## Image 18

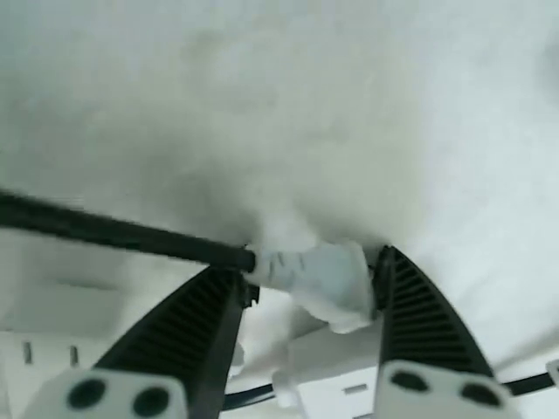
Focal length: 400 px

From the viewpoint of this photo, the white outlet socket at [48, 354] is 11.5 cm away.
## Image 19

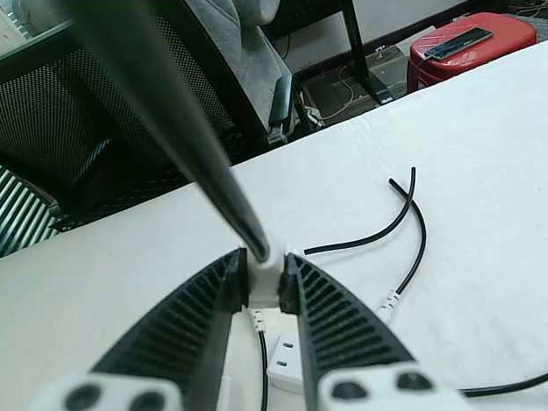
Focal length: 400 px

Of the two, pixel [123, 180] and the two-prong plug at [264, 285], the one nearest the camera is the two-prong plug at [264, 285].
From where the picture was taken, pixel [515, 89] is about 36.6 cm away.
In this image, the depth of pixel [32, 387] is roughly 33.2 cm.
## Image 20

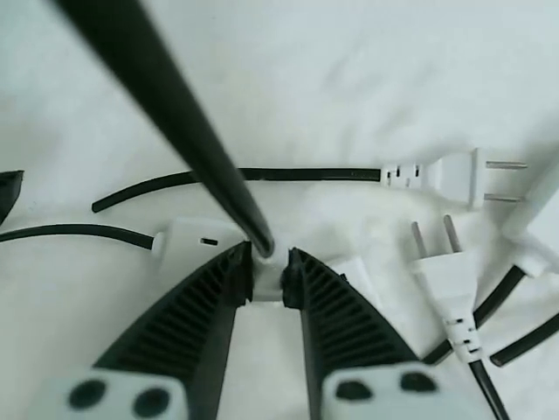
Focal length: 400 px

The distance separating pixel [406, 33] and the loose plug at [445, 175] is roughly 6.6 cm.
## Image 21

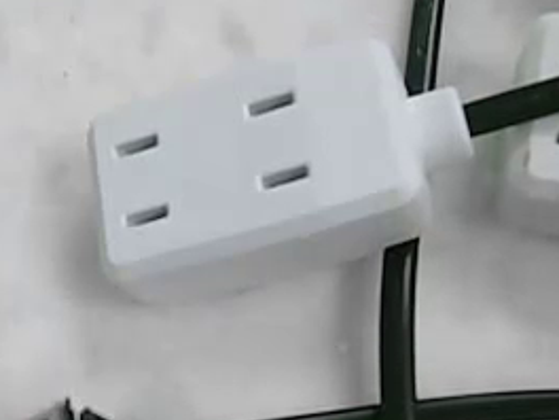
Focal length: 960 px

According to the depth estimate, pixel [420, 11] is 15.3 cm from the camera.
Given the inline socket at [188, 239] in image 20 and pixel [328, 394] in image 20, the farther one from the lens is the inline socket at [188, 239] in image 20.
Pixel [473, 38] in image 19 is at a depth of 89.2 cm.
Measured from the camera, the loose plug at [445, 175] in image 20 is 16.5 cm away.
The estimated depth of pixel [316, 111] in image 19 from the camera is 141.2 cm.
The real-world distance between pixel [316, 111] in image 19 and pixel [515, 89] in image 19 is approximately 107.3 cm.
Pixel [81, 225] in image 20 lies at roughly 18.7 cm from the camera.
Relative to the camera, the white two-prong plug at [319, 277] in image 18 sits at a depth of 11.0 cm.
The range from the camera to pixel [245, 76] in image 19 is 64.0 cm.
